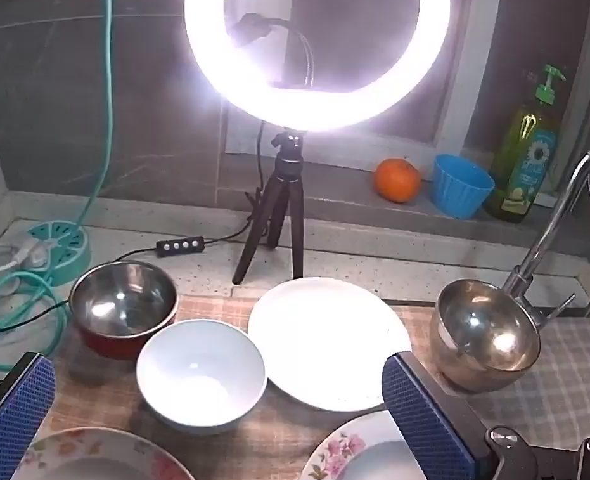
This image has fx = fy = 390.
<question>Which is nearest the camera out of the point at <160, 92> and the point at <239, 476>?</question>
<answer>the point at <239, 476></answer>
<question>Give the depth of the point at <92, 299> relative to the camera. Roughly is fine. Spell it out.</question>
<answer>thirty-six centimetres</answer>
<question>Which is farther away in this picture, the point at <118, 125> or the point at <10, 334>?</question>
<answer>the point at <118, 125></answer>
